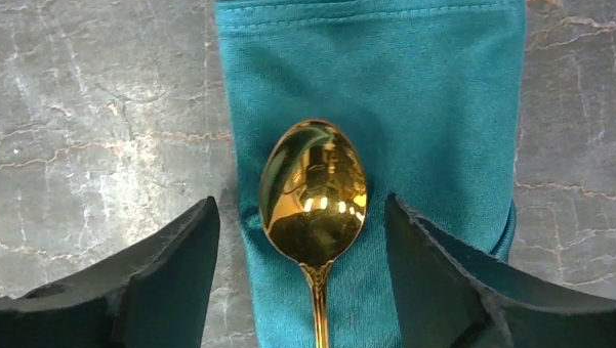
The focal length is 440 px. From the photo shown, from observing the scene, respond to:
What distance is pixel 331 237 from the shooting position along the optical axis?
140mm

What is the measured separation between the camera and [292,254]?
0.142 metres

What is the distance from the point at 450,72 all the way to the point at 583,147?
0.058 metres

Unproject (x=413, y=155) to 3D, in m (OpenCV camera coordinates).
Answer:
(0.035, -0.006, 0.146)

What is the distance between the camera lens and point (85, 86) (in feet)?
0.498

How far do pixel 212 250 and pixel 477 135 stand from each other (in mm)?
93

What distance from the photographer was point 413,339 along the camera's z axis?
0.116 metres

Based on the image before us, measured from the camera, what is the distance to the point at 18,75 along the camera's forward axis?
0.151m

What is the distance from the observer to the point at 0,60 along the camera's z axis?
150 millimetres

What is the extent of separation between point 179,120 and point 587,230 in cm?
15.1

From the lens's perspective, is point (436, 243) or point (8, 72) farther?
point (8, 72)

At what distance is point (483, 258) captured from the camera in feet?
0.311

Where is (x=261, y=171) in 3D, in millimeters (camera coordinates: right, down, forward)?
(-16, -1, 152)

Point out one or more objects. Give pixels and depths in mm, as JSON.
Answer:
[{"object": "gold spoon", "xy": [313, 182], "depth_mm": 135}]

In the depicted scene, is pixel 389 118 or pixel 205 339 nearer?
pixel 389 118

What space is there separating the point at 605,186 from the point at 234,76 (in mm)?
135

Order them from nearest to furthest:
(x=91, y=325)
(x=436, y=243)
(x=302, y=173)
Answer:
(x=91, y=325) → (x=436, y=243) → (x=302, y=173)

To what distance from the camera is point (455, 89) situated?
140mm
